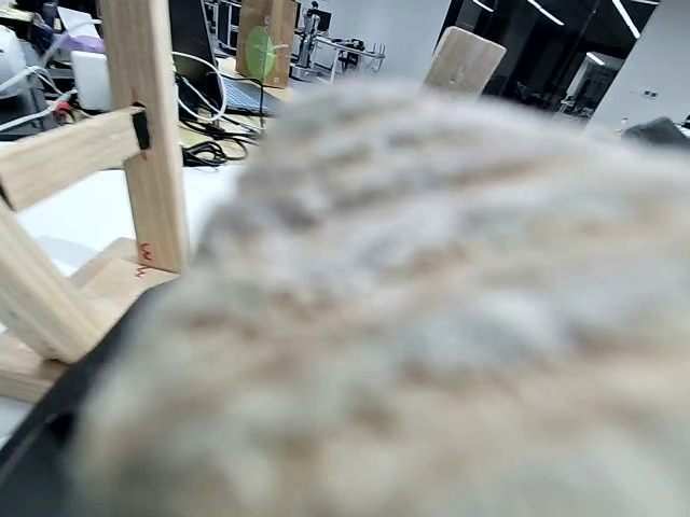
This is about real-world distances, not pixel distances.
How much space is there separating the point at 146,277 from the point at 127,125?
111mm

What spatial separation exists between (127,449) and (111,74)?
23.3cm

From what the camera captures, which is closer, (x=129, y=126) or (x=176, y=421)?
(x=176, y=421)

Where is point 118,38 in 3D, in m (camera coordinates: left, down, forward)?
(0.130, -0.132, 0.187)

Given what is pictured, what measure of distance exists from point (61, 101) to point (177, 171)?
471 mm

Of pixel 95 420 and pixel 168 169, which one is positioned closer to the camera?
pixel 95 420

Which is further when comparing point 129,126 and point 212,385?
point 129,126

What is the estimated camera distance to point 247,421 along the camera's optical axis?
0.047 m

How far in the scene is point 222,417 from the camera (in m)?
0.047

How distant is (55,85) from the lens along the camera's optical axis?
0.584m

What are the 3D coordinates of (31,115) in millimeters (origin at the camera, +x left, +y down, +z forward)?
(432, -210, 445)

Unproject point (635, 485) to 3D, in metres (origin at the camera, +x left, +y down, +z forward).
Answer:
(-0.052, 0.039, 0.057)

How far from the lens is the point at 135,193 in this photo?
0.227m

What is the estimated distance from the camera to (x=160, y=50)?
7.52 inches

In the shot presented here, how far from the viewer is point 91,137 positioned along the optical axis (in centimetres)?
16.7

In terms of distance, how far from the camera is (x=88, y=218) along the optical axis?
0.333 m

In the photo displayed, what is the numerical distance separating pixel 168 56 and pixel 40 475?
0.232m

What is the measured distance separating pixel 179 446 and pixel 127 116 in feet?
0.680

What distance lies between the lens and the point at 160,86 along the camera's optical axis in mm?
198

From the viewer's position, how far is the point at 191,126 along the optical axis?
62.0 centimetres

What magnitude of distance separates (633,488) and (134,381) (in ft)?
0.287
